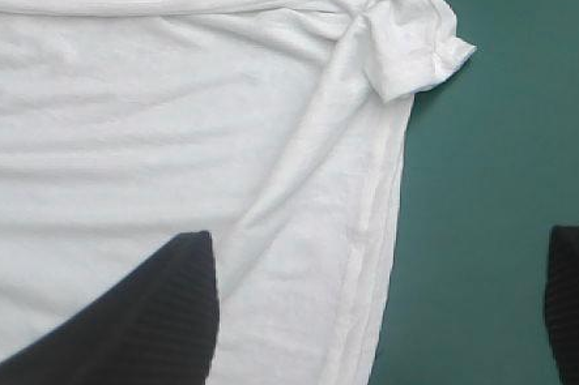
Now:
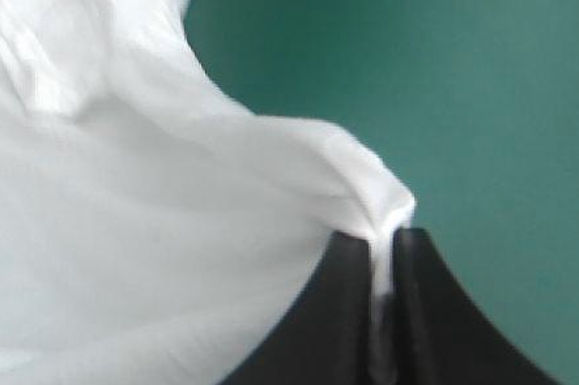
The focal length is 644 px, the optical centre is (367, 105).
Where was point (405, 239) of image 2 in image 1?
on the gripper
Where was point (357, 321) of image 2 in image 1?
on the gripper
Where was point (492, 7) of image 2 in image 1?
out of view
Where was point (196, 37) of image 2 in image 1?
out of view
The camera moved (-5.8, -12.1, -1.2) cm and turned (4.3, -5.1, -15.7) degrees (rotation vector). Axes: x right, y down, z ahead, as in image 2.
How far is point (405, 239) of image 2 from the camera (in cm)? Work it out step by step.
In image 1: it moves with the camera, so can't triangulate
Depth ≈ 11.1 cm
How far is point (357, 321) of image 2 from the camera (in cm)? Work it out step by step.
In image 1: it moves with the camera, so can't triangulate
Depth ≈ 8.8 cm
